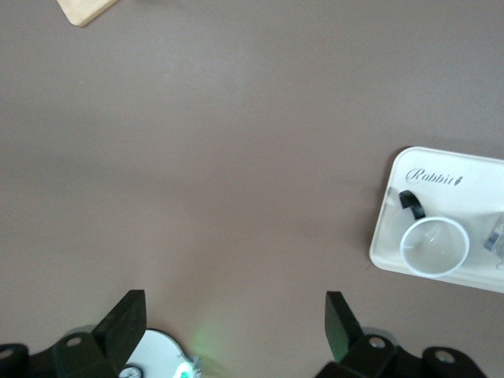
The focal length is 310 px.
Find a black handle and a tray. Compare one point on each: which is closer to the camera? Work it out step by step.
Black handle: pixel (410, 201), depth ≈ 45.3 cm
Tray: pixel (459, 187), depth ≈ 50.2 cm
Compare the depths: 45.3 < 50.2
Answer: black handle
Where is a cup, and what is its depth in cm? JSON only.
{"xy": [435, 243], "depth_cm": 52.7}
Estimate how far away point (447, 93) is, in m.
0.47
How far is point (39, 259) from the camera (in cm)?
65.9
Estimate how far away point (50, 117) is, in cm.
57.6
